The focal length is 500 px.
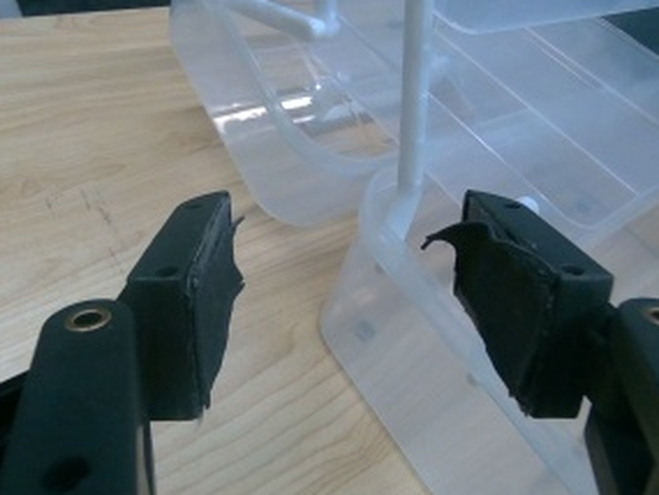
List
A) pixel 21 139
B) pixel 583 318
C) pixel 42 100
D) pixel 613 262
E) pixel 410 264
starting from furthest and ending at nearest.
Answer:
pixel 613 262 > pixel 42 100 > pixel 21 139 > pixel 410 264 > pixel 583 318

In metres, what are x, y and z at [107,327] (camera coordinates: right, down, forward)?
(-0.031, 0.011, 0.070)

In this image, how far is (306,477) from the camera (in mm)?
240

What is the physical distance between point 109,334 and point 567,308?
6.9cm

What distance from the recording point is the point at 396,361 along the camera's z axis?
0.793 ft

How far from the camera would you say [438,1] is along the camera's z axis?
17.0 cm

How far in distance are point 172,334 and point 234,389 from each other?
0.189 m

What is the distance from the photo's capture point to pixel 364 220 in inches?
8.69

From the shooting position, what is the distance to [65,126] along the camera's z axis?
0.337 m

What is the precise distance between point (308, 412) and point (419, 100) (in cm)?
16.3

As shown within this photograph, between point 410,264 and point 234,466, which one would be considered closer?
point 410,264

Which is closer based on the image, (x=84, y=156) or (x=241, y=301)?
(x=241, y=301)

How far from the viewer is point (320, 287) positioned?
0.311 metres

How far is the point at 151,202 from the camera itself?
0.316 m

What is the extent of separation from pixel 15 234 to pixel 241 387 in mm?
156

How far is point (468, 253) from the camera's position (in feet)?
0.357

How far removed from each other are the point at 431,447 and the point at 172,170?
0.771ft

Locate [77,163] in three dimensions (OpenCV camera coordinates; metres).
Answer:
(-0.165, -0.055, 0.320)

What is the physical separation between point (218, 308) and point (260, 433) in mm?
173

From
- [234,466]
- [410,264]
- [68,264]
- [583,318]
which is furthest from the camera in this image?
[68,264]

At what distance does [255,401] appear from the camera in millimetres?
256

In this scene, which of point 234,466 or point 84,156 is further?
point 84,156

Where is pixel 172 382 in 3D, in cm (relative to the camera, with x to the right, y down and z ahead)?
(-2.6, 2.2, 8.3)
